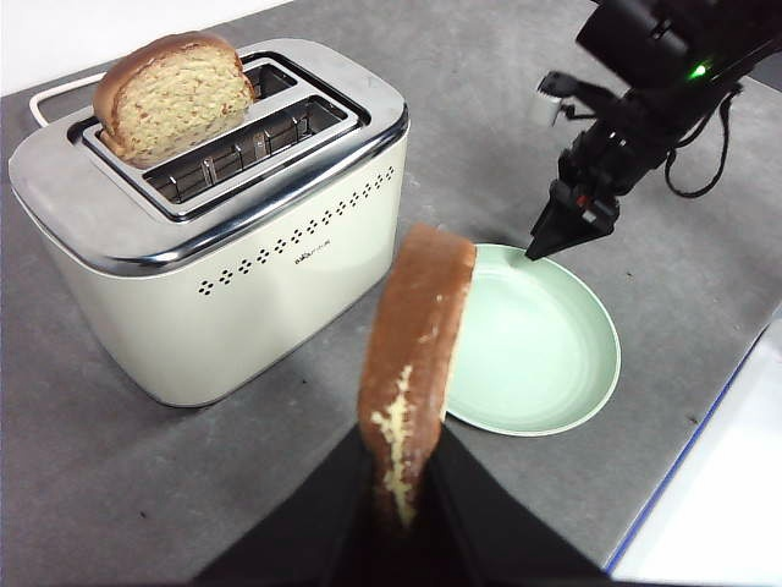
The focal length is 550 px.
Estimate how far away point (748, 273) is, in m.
0.60
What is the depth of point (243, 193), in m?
0.33
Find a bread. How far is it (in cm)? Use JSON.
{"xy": [409, 355], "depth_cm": 9.2}
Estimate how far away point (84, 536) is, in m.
0.38
